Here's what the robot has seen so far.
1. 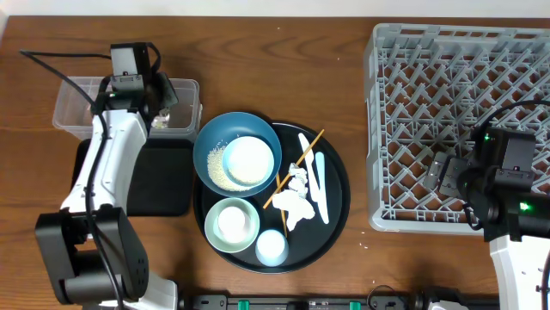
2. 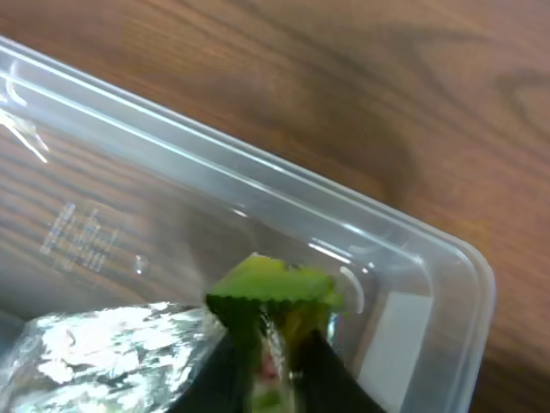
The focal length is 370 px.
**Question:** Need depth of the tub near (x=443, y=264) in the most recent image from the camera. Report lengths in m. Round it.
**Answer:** 0.17

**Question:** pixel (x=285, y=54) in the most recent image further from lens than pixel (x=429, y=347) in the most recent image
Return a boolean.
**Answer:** true

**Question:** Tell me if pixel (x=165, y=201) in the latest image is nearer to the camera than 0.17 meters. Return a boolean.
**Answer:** false

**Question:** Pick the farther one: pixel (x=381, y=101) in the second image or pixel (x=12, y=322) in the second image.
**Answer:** pixel (x=381, y=101) in the second image

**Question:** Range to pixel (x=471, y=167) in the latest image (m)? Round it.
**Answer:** 0.27

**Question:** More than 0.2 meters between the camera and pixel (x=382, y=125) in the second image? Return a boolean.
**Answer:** true

